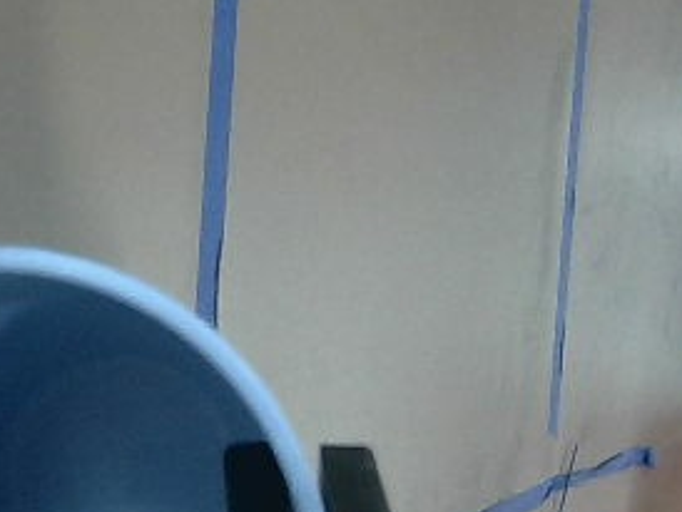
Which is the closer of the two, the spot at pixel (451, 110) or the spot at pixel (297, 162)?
spot at pixel (297, 162)

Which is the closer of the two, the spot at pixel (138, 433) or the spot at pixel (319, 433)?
spot at pixel (138, 433)

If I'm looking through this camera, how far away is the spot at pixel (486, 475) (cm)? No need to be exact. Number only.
46

